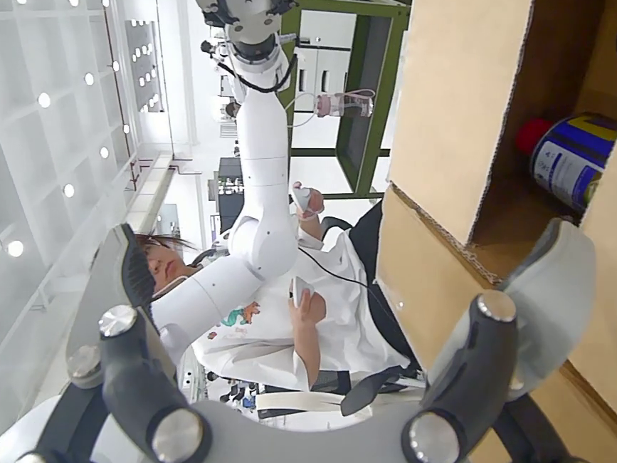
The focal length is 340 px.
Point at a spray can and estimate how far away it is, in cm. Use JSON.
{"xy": [569, 151], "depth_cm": 23.1}
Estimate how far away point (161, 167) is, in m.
6.972
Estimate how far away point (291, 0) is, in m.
0.418
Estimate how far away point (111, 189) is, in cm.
658.4
